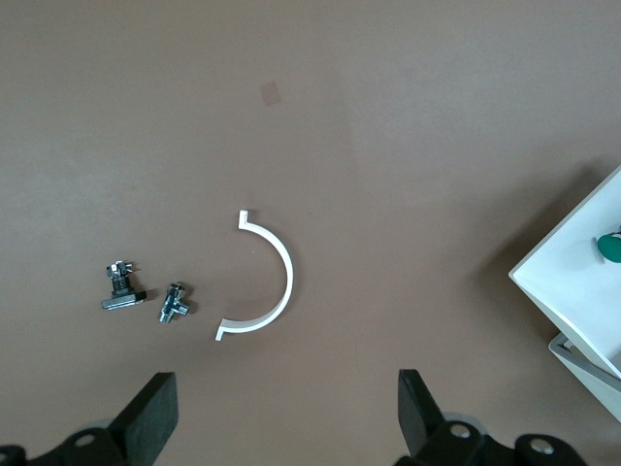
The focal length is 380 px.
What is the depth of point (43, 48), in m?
0.507
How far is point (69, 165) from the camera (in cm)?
52.9
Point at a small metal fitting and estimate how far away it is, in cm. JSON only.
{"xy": [173, 306], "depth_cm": 54.9}
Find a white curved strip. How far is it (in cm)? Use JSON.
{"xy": [227, 325], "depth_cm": 55.5}
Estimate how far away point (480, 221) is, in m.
0.555
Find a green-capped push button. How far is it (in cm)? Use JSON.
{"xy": [604, 243], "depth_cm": 48.9}
